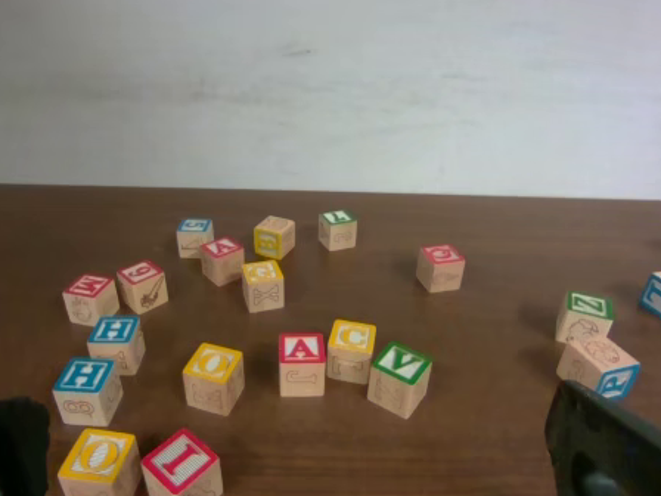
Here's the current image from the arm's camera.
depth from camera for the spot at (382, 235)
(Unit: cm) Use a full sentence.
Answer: Seen from the camera, the spot at (382, 235) lies at a depth of 52.9 centimetres.
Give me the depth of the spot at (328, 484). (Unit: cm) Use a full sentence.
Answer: The spot at (328, 484) has a depth from the camera of 26.9 centimetres.
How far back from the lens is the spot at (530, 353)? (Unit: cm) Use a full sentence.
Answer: Relative to the camera, the spot at (530, 353) sits at a depth of 37.6 centimetres.
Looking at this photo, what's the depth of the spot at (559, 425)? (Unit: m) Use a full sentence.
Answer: From where the picture was taken, the spot at (559, 425) is about 0.088 metres away.
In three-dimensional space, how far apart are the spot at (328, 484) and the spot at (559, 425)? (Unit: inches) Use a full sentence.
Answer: As the crow flies, the spot at (328, 484) to the spot at (559, 425) is 8.4 inches.
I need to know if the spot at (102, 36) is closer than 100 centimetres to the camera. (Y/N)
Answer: Y
